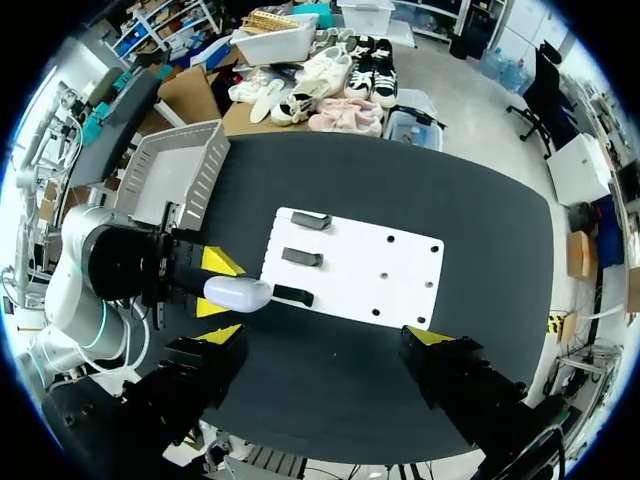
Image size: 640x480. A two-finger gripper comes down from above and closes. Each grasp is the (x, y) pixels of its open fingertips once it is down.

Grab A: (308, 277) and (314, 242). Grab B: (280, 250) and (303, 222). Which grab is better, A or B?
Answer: A

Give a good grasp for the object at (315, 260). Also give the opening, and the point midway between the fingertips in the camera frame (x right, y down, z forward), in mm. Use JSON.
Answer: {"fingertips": [[301, 271], [307, 246]], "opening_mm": 42, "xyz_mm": [-32, 12, 340]}

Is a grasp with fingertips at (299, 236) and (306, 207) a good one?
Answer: Yes

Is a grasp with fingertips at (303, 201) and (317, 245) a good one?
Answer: Yes

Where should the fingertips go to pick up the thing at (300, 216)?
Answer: [[310, 236], [315, 212]]

